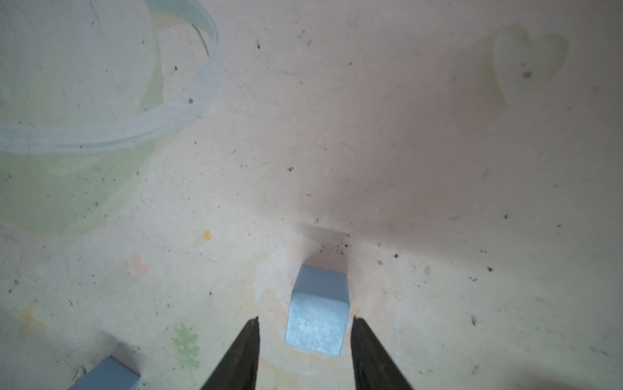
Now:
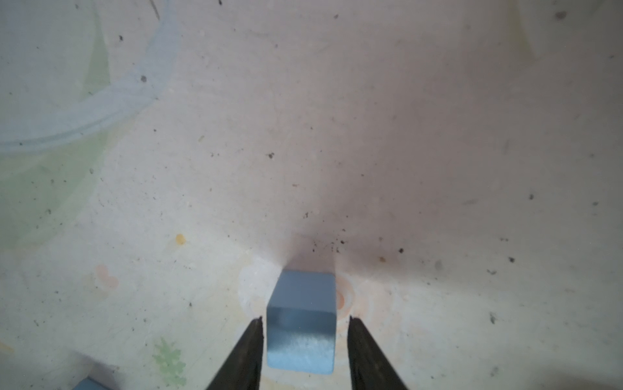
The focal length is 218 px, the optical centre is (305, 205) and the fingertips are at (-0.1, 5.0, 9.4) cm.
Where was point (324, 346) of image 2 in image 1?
[336, 331]
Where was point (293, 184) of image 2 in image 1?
[307, 194]
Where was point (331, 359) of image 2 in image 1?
[340, 343]
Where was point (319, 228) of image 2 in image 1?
[327, 233]
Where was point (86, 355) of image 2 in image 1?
[111, 335]
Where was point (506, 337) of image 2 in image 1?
[486, 338]
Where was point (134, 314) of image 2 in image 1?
[160, 299]
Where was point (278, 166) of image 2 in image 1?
[296, 178]
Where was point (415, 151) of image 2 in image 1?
[410, 173]
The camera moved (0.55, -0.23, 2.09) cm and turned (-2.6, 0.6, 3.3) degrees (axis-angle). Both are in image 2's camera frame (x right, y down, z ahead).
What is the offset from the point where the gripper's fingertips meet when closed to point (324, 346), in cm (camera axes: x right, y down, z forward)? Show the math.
Match in image 1: (336, 331)
Lens distortion: small
With the camera's turn undone = (336, 331) rotated by (2.6, -0.6, -3.3) degrees = (340, 316)
Shift in y = 316 - 346 = -30 px
Pixels from centre = 316 - 205 = 111 px
Depth = (focal length * move down - pixels from centre * move ahead) / shift = (218 * (-0.23) - 111 * 2.09) / (-30) = (-50.14 - 231.99) / (-30) = -282.13 / (-30) = 9.4 cm
Right of the camera ≈ 0.8 cm
Down from the camera ≈ 5.6 cm
From the fingertips = (right, down, depth) - fingertips = (0.8, 5.6, 9.4) - (-0.1, 5.0, 9.4) = (0.9, 0.6, 0.0) cm
Between the fingers? yes
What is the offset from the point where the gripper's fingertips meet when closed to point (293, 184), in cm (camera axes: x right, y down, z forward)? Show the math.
Match in image 1: (307, 194)
Lens distortion: small
With the camera's turn undone = (307, 194) rotated by (2.6, -0.6, -3.3) degrees = (304, 184)
Shift in x = 304 - 293 = 11 px
Pixels from centre = 304 - 305 = -1 px
Depth = (focal length * move right - pixels from centre * move ahead) / shift = (218 * 0.55 - (-1) * 2.09) / 11 = (119.9 - (-2.09)) / 11 = 121.99 / 11 = 11.1 cm
Right of the camera = (x - centre x) * depth / focal length = (293 - 305) * 11.1 / 218 = -0.6 cm
Down from the camera = (y - centre y) * depth / focal length = (184 - 205) * 11.1 / 218 = -1.1 cm
From the fingertips = (right, down, depth) - fingertips = (-0.6, -1.1, 11.1) - (-0.1, 5.0, 9.4) = (-0.5, -6.1, 1.7) cm
Between the fingers? no
